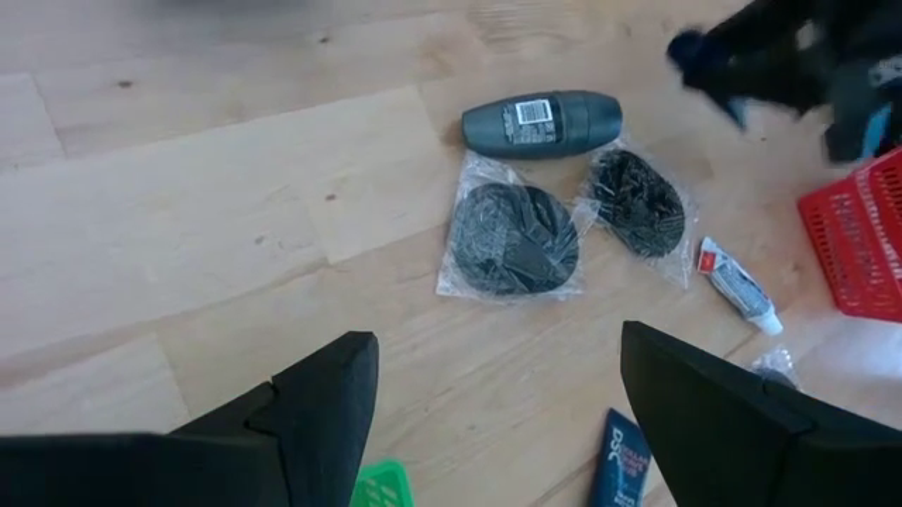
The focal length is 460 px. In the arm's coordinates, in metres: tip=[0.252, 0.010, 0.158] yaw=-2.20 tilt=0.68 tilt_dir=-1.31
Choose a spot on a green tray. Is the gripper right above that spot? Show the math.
Green tray: at (384, 485)
Where the gripper would land: (339, 334)
Offset right in the picture ≈ 0.009 m
Offset up in the picture ≈ -0.067 m
Picture right, in the arm's axes = (cos(yaw), sin(yaw)) = (cos(-2.20), sin(-2.20)) = (-0.589, -0.808)
Picture up, in the arm's axes = (-sin(yaw), cos(yaw)) = (0.808, -0.589)
Move = offset right × picture right + offset up × picture up = 0.009 × (-0.589, -0.808) + (-0.067) × (0.808, -0.589) = (-0.059, 0.032) m
Target = tip + move = (0.252, 0.010) + (-0.059, 0.032) = (0.193, 0.042) m
Length of the move = √((-0.059)² + 0.032²) = 0.067 m
Lined up (within 0.02 m)? 0.067 ≥ 0.02, so no
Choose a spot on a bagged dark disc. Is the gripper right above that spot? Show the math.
Bagged dark disc: at (512, 238)
Where the gripper would land: (339, 334)
Offset right in the picture ≈ 0.105 m
Offset up in the picture ≈ 0.061 m
Picture right, in the arm's axes = (cos(yaw), sin(yaw)) = (cos(-2.20), sin(-2.20)) = (-0.589, -0.808)
Picture up, in the arm's axes = (-sin(yaw), cos(yaw)) = (0.808, -0.589)
Move = offset right × picture right + offset up × picture up = 0.105 × (-0.589, -0.808) + 0.061 × (0.808, -0.589) = (-0.013, -0.121) m
Target = tip + move = (0.252, 0.010) + (-0.013, -0.121) = (0.239, -0.111) m
Length of the move = √((-0.013)² + (-0.121)²) = 0.122 m
Lined up (within 0.02 m)? 0.122 ≥ 0.02, so no
